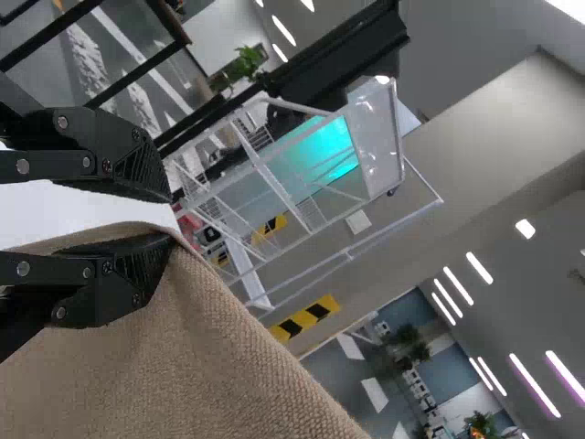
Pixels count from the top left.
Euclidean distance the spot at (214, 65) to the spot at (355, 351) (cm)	880
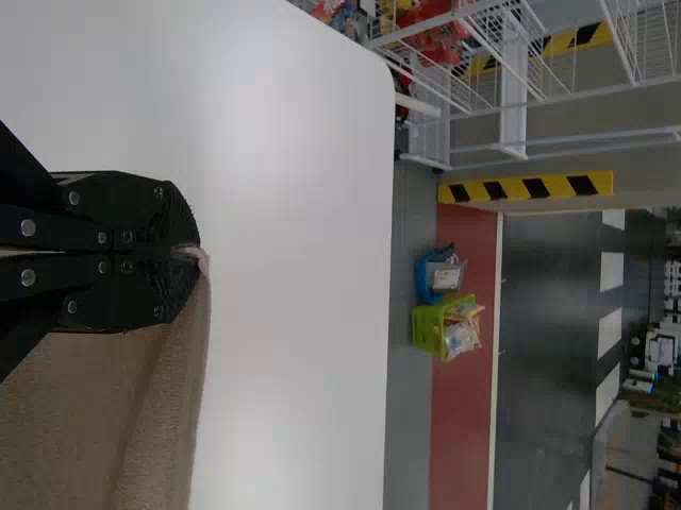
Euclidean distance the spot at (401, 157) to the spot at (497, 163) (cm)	47
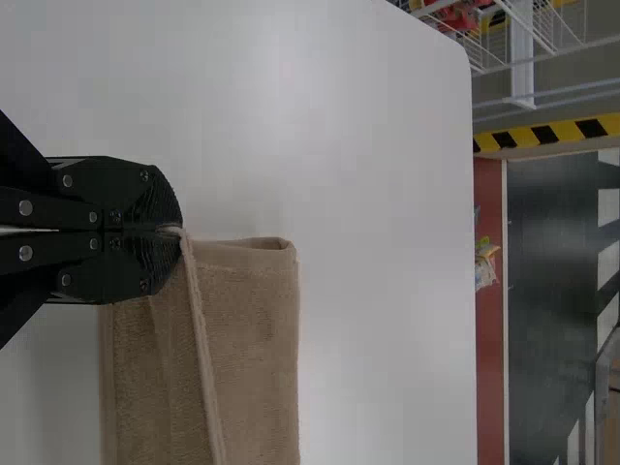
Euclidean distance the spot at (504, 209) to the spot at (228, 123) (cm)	299
